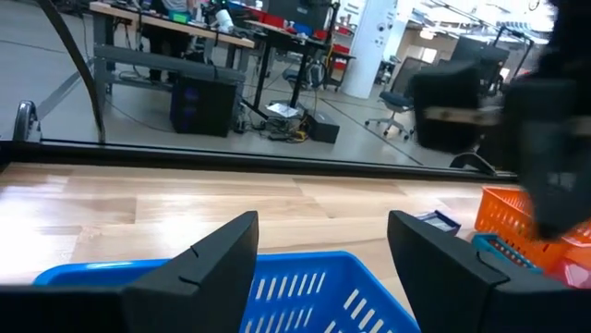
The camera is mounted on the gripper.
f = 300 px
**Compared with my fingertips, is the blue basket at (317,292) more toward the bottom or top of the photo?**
bottom

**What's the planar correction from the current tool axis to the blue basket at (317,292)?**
right: 0.1 cm, down: 7.6 cm

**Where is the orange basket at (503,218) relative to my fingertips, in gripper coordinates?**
right: 23.3 cm, down: 12.0 cm, forward: 21.6 cm

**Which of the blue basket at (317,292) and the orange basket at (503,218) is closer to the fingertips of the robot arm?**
blue basket

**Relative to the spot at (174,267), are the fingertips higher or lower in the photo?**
higher

